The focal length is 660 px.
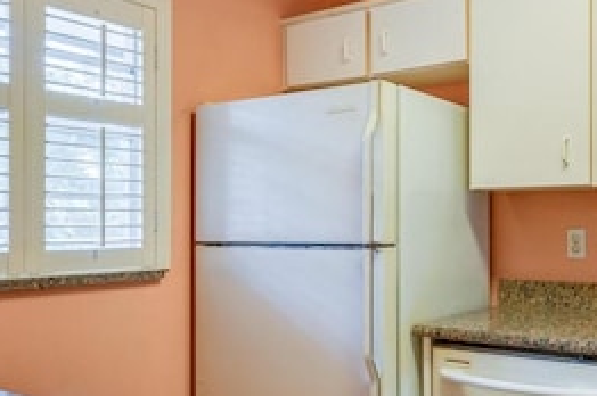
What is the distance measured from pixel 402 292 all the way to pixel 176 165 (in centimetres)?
94

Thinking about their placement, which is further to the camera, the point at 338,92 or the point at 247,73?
the point at 247,73

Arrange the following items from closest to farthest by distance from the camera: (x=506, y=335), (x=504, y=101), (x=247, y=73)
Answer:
(x=506, y=335), (x=504, y=101), (x=247, y=73)

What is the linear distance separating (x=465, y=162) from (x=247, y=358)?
1.00m

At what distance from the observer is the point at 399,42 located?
2365 mm

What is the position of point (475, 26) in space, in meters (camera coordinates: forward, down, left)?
(2.16, -0.57, -0.60)

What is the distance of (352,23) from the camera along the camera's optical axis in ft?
8.28

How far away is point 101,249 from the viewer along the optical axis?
7.10ft

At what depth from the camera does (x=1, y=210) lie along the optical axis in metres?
1.96

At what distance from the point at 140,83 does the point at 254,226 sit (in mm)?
597

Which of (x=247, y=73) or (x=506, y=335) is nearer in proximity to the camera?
(x=506, y=335)

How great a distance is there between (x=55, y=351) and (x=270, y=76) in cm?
130

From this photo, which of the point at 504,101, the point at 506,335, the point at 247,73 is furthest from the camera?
the point at 247,73

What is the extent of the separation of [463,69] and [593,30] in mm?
515

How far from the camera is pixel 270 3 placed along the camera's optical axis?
276 centimetres

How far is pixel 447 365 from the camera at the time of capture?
1911 mm

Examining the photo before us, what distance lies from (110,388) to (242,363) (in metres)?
0.41

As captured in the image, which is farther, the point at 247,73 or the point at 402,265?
the point at 247,73

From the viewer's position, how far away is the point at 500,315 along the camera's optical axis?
2.12 metres

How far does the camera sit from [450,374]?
1.89 m

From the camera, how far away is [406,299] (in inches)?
77.3

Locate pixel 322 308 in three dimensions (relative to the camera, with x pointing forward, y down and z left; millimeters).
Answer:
(2019, 339, -86)

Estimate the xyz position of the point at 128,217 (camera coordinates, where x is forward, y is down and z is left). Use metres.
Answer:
(2.25, 0.07, 0.52)
